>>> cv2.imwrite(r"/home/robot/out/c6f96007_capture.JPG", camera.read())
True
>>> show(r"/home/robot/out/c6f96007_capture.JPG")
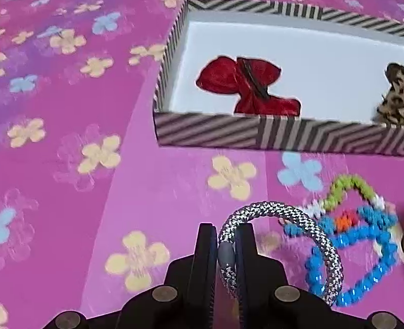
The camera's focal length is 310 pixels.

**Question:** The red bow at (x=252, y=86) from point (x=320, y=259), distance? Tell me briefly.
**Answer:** 15.5 cm or so.

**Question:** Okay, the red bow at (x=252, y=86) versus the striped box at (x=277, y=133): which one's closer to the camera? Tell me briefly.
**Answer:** The striped box is closer.

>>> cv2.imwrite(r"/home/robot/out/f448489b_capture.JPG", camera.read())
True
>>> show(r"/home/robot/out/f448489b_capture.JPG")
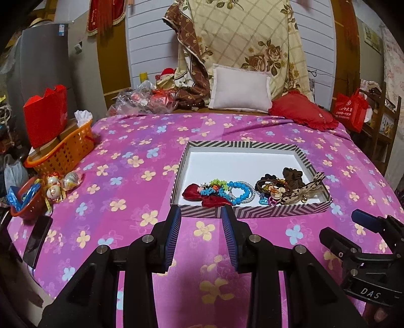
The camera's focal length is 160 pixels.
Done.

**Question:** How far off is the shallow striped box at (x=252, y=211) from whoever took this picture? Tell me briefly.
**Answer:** The depth is 24.4 cm.

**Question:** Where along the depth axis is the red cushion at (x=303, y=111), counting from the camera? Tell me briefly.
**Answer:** It's roughly 64.3 cm from the lens.

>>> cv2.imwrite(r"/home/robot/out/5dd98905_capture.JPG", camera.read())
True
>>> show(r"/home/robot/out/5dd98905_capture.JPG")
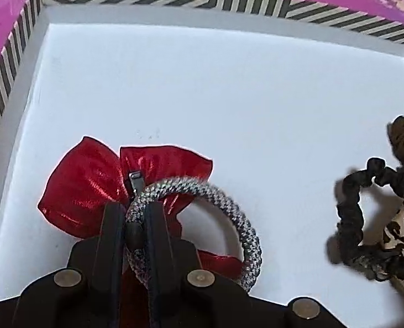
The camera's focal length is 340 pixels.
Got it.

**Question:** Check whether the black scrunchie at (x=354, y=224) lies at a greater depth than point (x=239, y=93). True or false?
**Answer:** False

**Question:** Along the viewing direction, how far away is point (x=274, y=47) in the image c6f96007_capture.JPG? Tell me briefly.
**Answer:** 33.5 cm from the camera.

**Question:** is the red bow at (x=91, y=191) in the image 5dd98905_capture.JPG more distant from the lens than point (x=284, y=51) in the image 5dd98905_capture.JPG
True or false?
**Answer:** False

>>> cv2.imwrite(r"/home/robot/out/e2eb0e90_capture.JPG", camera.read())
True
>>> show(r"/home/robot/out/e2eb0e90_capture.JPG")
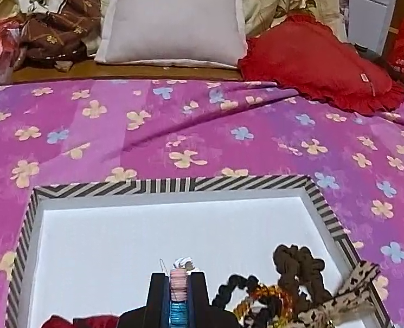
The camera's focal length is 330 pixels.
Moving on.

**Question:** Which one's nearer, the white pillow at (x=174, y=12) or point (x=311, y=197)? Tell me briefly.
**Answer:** It looks like point (x=311, y=197) is nearer.

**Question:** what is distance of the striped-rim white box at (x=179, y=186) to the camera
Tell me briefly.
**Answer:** It's roughly 36.4 cm from the lens.

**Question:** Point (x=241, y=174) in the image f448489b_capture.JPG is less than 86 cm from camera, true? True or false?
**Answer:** True

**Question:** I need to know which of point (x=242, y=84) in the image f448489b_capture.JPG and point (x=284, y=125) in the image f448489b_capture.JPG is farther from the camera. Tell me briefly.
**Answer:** My answer is point (x=242, y=84) in the image f448489b_capture.JPG.

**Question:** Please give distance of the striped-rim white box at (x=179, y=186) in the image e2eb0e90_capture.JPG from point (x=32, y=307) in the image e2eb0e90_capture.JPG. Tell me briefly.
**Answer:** roughly 19.8 cm

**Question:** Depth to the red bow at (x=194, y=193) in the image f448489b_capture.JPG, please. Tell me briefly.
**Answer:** I'd say 29.4 cm.

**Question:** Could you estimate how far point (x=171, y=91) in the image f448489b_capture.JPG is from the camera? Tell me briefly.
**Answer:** The camera is 90.9 cm from point (x=171, y=91) in the image f448489b_capture.JPG.

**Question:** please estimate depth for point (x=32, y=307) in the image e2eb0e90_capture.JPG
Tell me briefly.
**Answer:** Roughly 24.7 cm from the viewpoint.

